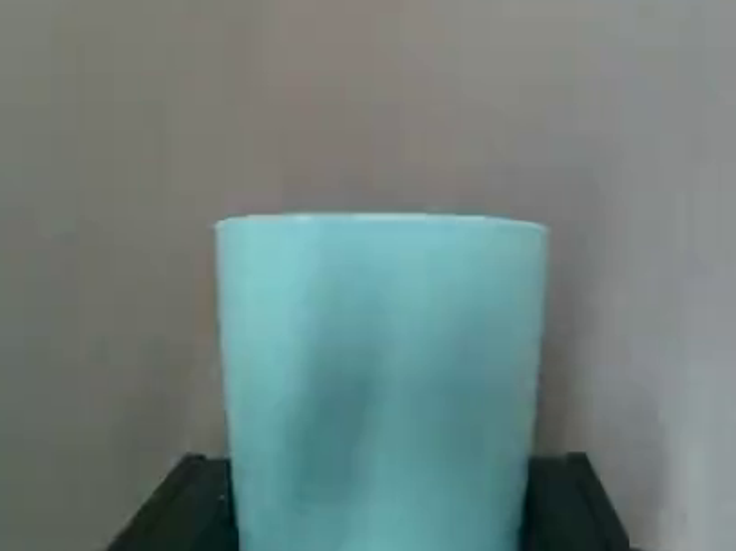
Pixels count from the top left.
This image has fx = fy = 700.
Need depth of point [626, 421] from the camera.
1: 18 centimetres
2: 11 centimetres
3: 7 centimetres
1: 18 centimetres
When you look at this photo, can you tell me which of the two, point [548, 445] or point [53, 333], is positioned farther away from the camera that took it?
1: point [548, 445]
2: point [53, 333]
2: point [53, 333]
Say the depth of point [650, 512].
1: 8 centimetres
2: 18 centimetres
2: 18 centimetres
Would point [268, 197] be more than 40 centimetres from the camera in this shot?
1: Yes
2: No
2: No
